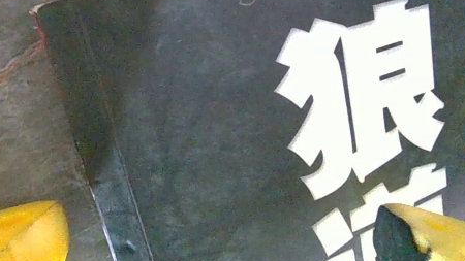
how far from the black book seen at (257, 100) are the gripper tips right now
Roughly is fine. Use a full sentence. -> The black book seen at (257, 100) sits 0.03 meters from the gripper's fingertips.
